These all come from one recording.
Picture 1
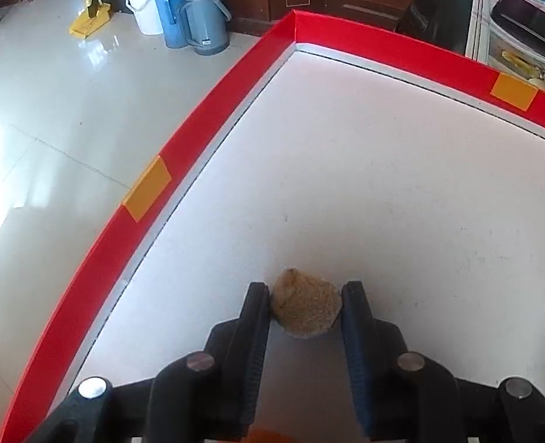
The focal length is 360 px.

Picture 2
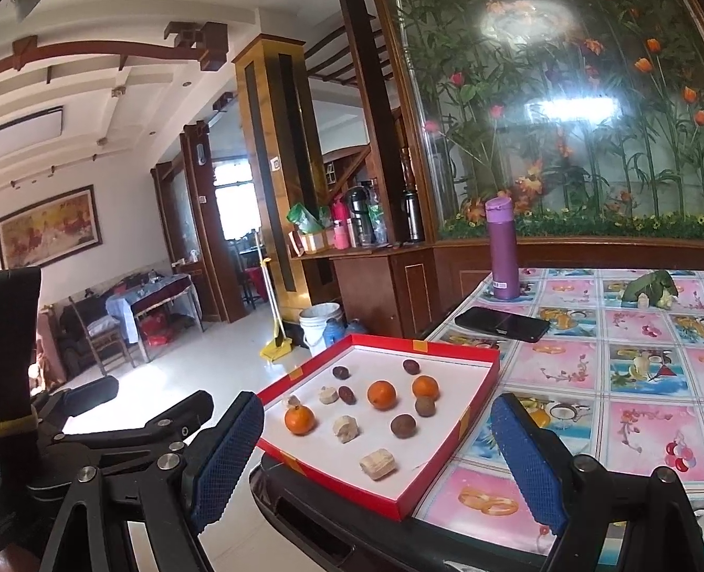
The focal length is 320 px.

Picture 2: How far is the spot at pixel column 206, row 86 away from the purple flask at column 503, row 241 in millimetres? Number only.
3485
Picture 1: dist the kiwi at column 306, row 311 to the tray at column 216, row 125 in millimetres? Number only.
95
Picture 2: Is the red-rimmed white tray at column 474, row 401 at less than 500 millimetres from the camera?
Yes
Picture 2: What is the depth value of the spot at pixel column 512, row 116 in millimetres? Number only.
1257
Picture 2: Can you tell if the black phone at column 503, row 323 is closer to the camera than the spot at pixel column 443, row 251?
Yes
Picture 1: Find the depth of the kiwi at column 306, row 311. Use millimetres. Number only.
116
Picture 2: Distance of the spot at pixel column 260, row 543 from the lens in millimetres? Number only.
855
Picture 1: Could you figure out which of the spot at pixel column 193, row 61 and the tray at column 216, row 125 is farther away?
spot at pixel column 193, row 61
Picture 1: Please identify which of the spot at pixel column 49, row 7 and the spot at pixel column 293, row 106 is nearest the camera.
spot at pixel column 293, row 106
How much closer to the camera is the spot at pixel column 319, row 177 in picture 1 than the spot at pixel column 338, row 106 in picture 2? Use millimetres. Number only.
4584
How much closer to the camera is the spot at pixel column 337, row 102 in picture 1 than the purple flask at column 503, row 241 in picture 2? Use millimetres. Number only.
451
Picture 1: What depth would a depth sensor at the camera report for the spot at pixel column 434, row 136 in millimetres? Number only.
164
